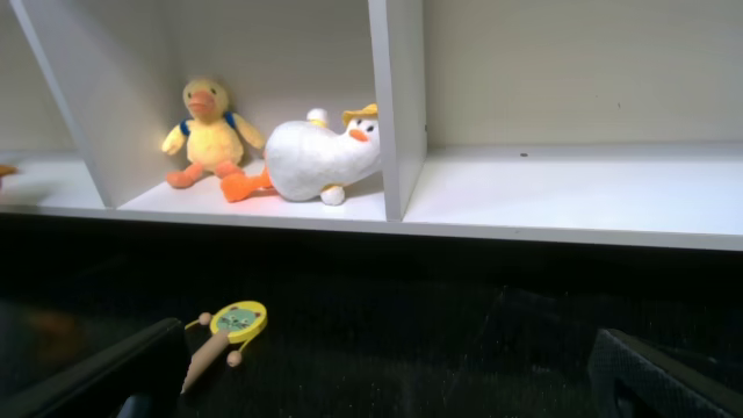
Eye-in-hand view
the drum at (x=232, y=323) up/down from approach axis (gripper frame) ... Down 0.173 m.
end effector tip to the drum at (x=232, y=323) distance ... 0.276 m.
